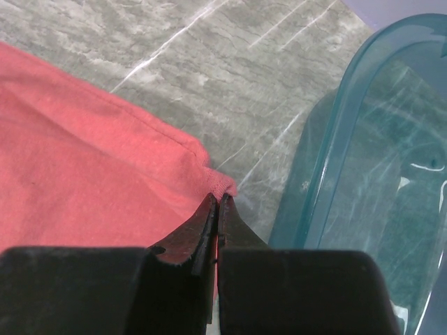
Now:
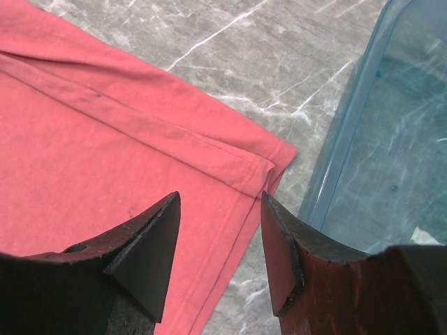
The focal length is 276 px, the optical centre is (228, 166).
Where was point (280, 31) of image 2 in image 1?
[200, 83]
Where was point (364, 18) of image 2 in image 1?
[316, 47]
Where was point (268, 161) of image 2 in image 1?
hidden
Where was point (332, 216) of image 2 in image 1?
hidden
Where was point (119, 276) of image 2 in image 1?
on the gripper
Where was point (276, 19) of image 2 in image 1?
[193, 64]
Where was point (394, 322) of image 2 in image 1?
on the gripper
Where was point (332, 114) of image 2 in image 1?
[280, 188]
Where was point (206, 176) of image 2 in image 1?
hidden
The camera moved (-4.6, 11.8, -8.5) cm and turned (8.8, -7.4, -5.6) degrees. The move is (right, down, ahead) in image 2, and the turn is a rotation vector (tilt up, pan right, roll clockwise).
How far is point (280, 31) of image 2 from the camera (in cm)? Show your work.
Same point in image 1: (200, 83)
Lens distortion: small
With the camera's turn undone = (200, 83) rotated by (-8.8, 7.4, 5.6) degrees = (242, 127)
Parallax in y = 127 - 31 = 96 px
Pixels from centre = 127 - 166 = -39 px
Depth = (focal length * move down - pixels from centre * move ahead) / parallax = (276 * 11.8 - (-39) * (-8.5)) / 96 = (3256.8 - 331.5) / 96 = 2925.3 / 96 = 30.5 cm
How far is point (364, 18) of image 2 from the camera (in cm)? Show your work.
Same point in image 1: (316, 47)
Lens distortion: small
With the camera's turn undone = (316, 47) rotated by (-8.8, 7.4, 5.6) degrees = (361, 100)
Parallax in y = 100 - 18 = 82 px
Pixels from centre = 100 - 166 = -66 px
Depth = (focal length * move down - pixels from centre * move ahead) / parallax = (276 * 11.8 - (-66) * (-8.5)) / 82 = (3256.8 - 561) / 82 = 2695.8 / 82 = 32.9 cm
